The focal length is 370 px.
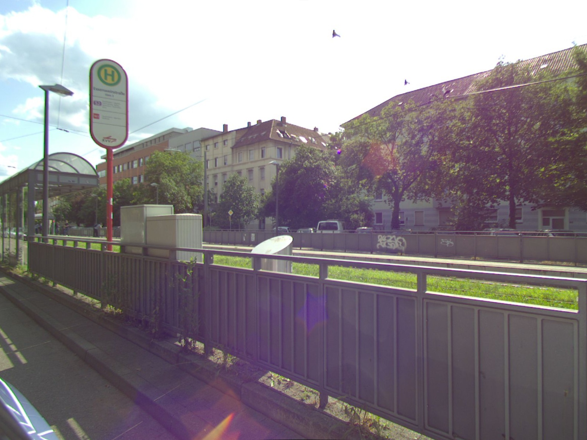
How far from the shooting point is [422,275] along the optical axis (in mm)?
10948

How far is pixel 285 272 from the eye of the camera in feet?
35.6

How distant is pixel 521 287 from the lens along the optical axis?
31.3 feet

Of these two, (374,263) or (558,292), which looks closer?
(558,292)

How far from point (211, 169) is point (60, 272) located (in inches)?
2582

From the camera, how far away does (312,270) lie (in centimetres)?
1200

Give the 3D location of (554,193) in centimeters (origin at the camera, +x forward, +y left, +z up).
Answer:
(1888, -1379, 134)

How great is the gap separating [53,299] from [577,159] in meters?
22.3

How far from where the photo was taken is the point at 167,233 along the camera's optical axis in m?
4.06

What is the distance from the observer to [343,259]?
44.3ft

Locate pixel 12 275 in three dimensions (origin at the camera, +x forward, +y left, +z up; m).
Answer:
(9.60, 7.17, -1.38)

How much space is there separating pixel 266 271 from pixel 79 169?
19.9 feet

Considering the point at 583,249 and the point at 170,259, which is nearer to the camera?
the point at 170,259

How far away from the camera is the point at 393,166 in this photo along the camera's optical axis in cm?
2835

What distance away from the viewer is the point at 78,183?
10.1m

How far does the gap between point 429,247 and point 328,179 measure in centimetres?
1997

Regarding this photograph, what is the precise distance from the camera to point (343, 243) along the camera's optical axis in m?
16.6

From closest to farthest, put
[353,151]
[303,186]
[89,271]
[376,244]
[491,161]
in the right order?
[89,271], [376,244], [491,161], [353,151], [303,186]

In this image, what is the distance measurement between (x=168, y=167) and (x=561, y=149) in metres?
46.1

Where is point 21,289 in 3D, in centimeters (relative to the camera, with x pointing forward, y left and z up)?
(808, 583, -145)

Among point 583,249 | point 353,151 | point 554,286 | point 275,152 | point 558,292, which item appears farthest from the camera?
point 275,152

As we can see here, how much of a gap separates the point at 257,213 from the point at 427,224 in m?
18.9

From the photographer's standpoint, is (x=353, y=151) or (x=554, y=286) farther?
(x=353, y=151)
